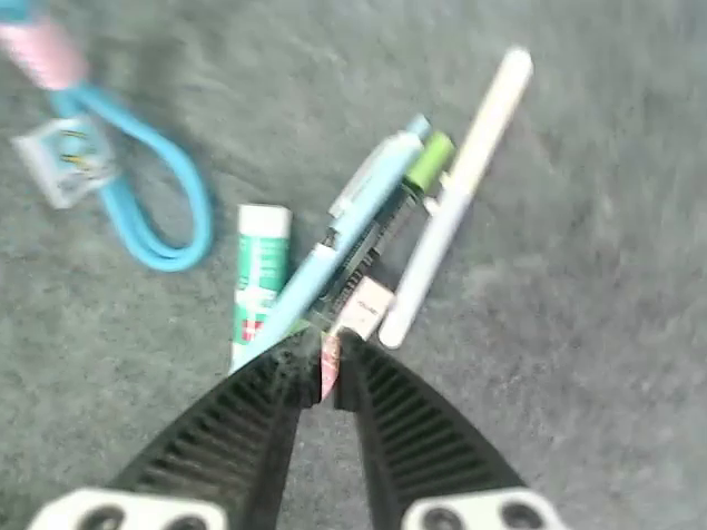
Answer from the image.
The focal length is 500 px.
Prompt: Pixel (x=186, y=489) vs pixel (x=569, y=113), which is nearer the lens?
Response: pixel (x=186, y=489)

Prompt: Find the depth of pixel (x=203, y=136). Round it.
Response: 0.22 m

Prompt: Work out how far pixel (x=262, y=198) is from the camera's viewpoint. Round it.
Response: 0.22 m

